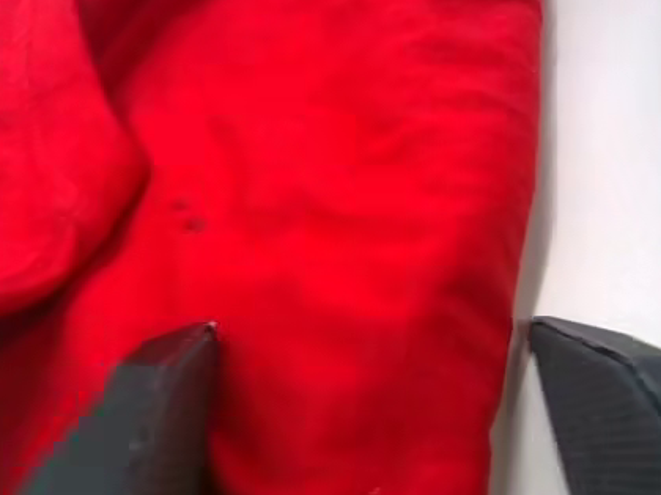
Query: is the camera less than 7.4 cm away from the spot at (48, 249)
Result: no
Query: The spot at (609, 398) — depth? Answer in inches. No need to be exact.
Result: 3
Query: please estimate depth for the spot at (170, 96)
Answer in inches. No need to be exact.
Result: 6
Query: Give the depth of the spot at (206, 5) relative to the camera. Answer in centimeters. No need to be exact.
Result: 17
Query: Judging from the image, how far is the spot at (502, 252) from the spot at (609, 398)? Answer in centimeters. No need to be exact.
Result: 3
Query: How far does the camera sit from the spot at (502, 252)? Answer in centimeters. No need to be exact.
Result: 11
